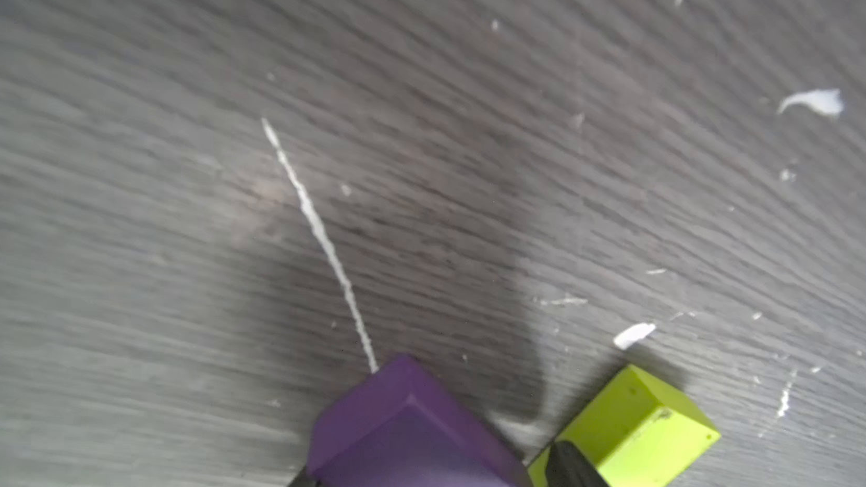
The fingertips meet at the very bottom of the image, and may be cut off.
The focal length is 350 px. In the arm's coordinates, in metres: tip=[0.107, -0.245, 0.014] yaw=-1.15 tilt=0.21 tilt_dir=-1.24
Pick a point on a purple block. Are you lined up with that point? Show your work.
Purple block: at (401, 448)
Spot straight below the gripper: (441, 463)
Gap right in the picture ≈ -0.011 m
Gap up in the picture ≈ 0.021 m
Picture right, in the arm's axes = (cos(yaw), sin(yaw)) = (cos(-1.15), sin(-1.15)) = (0.408, -0.913)
Picture up, in the arm's axes = (-sin(yaw), cos(yaw)) = (0.913, 0.408)
Move = gap right × picture right + gap up × picture up = -0.011 × (0.408, -0.913) + 0.021 × (0.913, 0.408) = (0.015, 0.019) m
Goal = tip + move = (0.107, -0.245) + (0.015, 0.019) = (0.122, -0.226) m
Length of the move = √(0.015² + 0.019²) = 0.024 m
Lined up (within 0.02 m)? 0.024 ≥ 0.02, so no
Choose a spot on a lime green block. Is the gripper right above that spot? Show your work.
Lime green block: at (641, 430)
Spot straight below the gripper: (441, 463)
Gap right in the picture ≈ 0.049 m
Gap up in the picture ≈ 0.014 m
Picture right, in the arm's axes = (cos(yaw), sin(yaw)) = (cos(-1.15), sin(-1.15)) = (0.408, -0.913)
Picture up, in the arm's axes = (-sin(yaw), cos(yaw)) = (0.913, 0.408)
Move = gap right × picture right + gap up × picture up = 0.049 × (0.408, -0.913) + 0.014 × (0.913, 0.408) = (0.033, -0.039) m
Goal = tip + move = (0.107, -0.245) + (0.033, -0.039) = (0.140, -0.284) m
Length of the move = √(0.033² + (-0.039)²) = 0.051 m
Lined up (within 0.02 m)? 0.051 ≥ 0.02, so no
